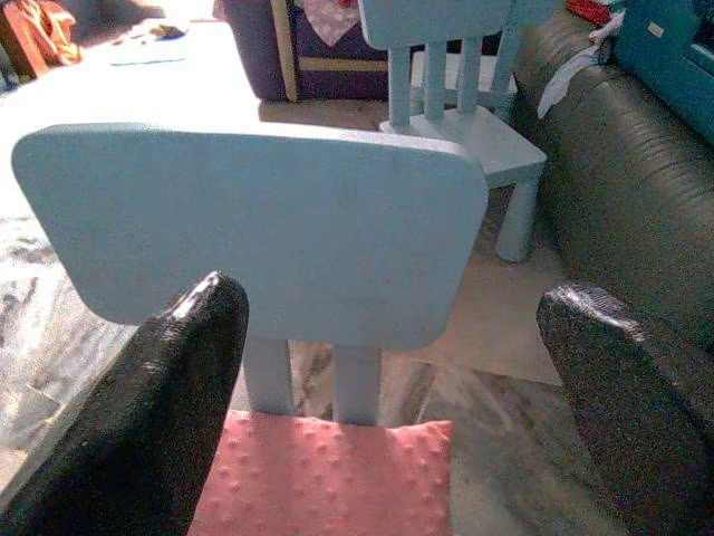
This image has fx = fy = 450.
### The surface at (592, 115) vs the surface at (293, 447): is the first one nearer the camera?
nope

### Looking at this photo, what's the depth of the surface at (145, 367) (inches)?
around 2.5 inches

### As seen in the photo, which lies farther from the camera: the surface at (288, 389) or the surface at (695, 248)?
the surface at (695, 248)

### In the actual world, the surface at (695, 248) is how far from the surface at (592, 115) (inches)?
around 15.3 inches

